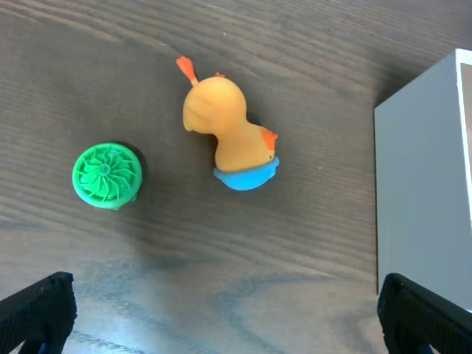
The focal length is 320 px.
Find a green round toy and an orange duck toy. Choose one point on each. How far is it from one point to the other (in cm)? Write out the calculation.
Green round toy: at (107, 166), depth ~ 24.4 cm
Orange duck toy: at (214, 106), depth ~ 25.1 cm
Difference across the image ~ 9.4 cm
Depth difference = 25.1 - 24.4 = 0.7 cm
Total distance = sqrt(difference across the image**2 + depth difference**2) = sqrt(9.4**2 + 0.7**2) = 9.4 cm
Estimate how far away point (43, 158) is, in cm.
26.5
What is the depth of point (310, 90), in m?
0.325
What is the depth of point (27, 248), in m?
0.247
